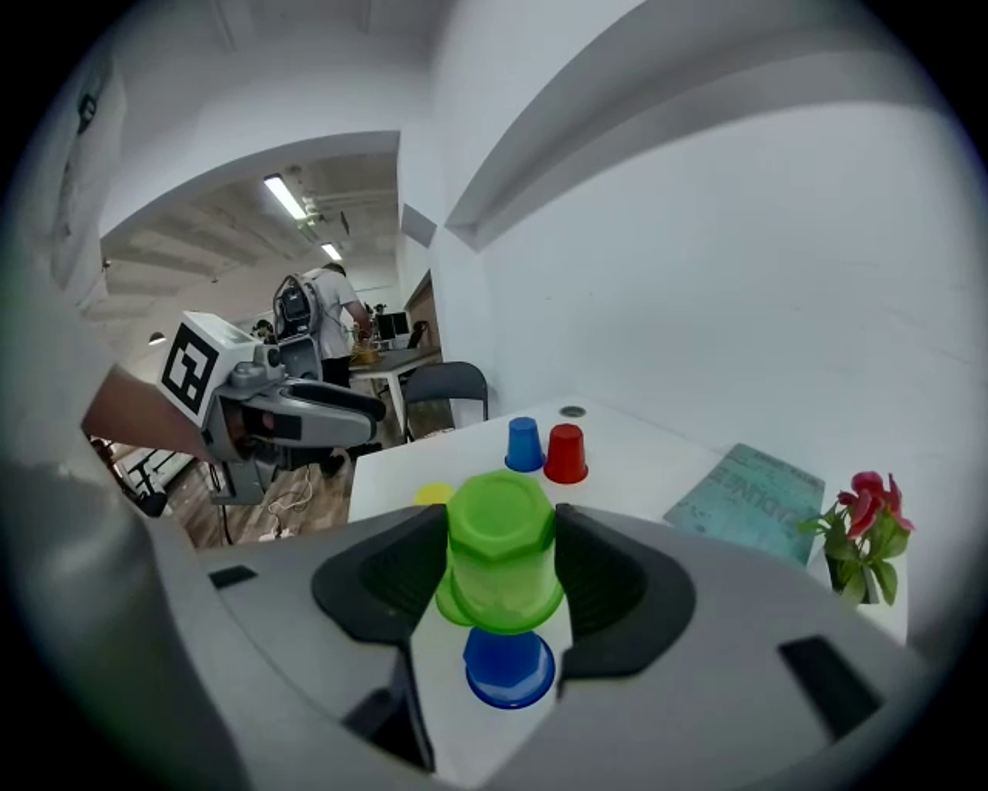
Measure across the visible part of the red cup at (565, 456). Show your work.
Physical size ≈ 9.4 cm
Endpoints: (565, 424), (565, 484)
Size in the image = 484 − 424 = 60 px
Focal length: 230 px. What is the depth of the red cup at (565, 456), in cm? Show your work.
Depth = focal length × physical size ÷ size in the image = 230 × 9.4 ÷ 60 = 36.0 cm
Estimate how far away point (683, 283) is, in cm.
33.4
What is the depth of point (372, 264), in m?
4.400
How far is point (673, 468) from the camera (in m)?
0.326
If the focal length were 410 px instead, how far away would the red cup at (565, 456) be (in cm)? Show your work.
Depth = focal length × physical size ÷ size in the image = 410 × 9.4 ÷ 60 = 64.2 cm
